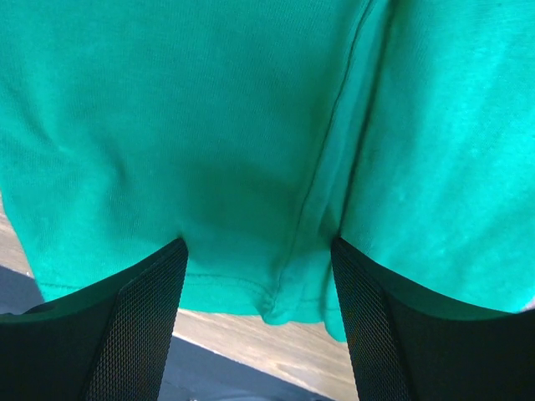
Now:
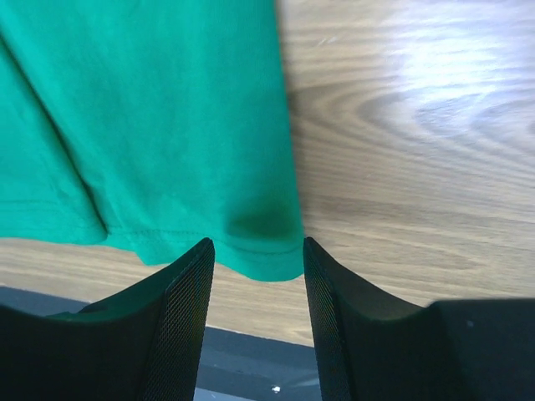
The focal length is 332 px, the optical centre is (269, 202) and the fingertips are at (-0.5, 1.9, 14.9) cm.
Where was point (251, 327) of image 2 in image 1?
[237, 351]
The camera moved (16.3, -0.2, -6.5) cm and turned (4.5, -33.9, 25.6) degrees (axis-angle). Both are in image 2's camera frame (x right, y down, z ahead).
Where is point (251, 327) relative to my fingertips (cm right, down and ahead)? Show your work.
In image 1: (237, 351)
Lens distortion: small
Without the rotation = (237, 351) rotated by (-4.5, 33.9, -25.6) degrees = (544, 366)
Parallax in x = 544 − 251 = 293 px
Pixels from centre = 544 − 269 = 275 px
Depth = (focal length × move right − pixels from centre × move ahead) ÷ parallax = (332 × 16.3 − 275 × (-6.5)) ÷ 293 = (5411.6 − (-1787.5)) ÷ 293 = 7199.1 ÷ 293 = 24.6 cm
Right of the camera = (x − centre x) × depth ÷ focal length = (251 − 269) × 24.6 ÷ 332 = -1.3 cm
Down from the camera = (y − centre y) × depth ÷ focal length = (327 − 202) × 24.6 ÷ 332 = 9.3 cm
Offset = (right, down, depth) − fingertips = (-1.3, 9.3, 24.6) − (-0.5, 1.9, 14.9) = (-0.8, 7.4, 9.7) cm
Is that point where the fingertips would close? no
